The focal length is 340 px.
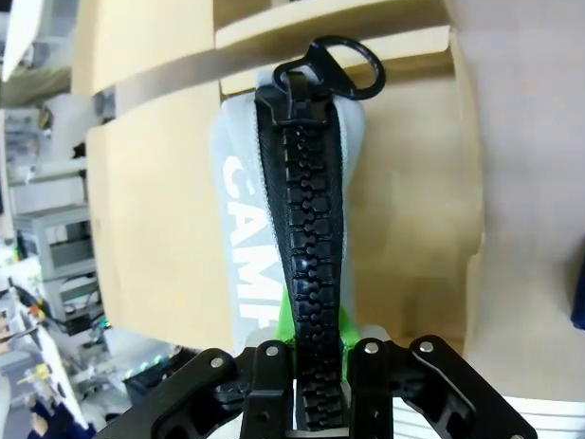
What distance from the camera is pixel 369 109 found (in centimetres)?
28.1

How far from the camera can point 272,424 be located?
0.260 ft

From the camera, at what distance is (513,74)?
0.699ft

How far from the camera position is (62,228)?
5.351ft

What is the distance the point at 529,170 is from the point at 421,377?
20.7 cm

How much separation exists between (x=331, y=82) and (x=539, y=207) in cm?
21.2

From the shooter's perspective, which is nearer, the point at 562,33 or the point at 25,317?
the point at 562,33

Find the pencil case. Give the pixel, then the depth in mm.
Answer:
(239, 207), 151 mm

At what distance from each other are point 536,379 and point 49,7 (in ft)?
4.63

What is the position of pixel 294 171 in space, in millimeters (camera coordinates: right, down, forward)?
(1, -15, 109)

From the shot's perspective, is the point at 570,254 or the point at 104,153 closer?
the point at 570,254

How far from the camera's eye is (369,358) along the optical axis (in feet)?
0.33

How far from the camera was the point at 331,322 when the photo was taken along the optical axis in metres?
0.11

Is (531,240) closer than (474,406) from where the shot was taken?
No

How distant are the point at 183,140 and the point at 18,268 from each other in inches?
65.22

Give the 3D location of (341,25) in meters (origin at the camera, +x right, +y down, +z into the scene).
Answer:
(0.034, -0.136, 0.214)

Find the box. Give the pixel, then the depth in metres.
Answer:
[408,207], 0.280 metres

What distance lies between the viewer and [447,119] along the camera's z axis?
9.75 inches

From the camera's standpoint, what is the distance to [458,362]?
0.314ft
